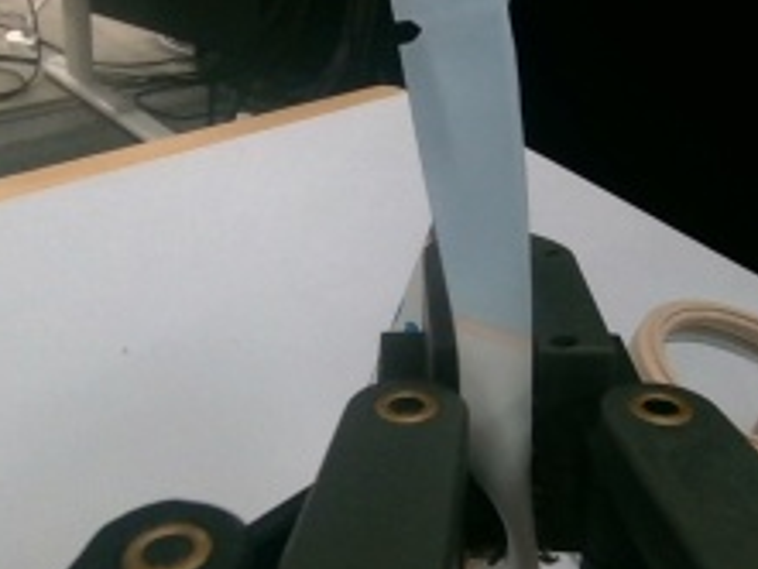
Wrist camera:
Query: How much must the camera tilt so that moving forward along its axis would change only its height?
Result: Approx. 54°
